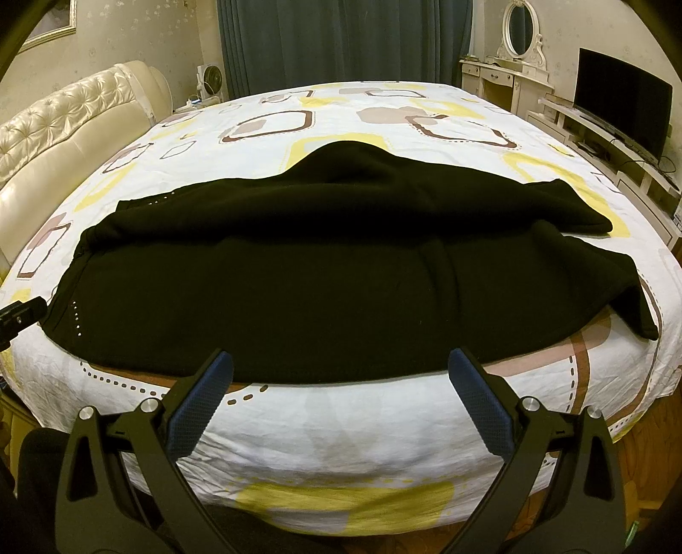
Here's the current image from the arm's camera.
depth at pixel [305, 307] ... 19.5cm
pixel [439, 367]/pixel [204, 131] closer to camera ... pixel [439, 367]
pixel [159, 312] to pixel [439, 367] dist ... 23.4cm
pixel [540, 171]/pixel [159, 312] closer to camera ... pixel [159, 312]
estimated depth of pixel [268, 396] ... 15.3cm
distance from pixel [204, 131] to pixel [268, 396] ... 89.9cm
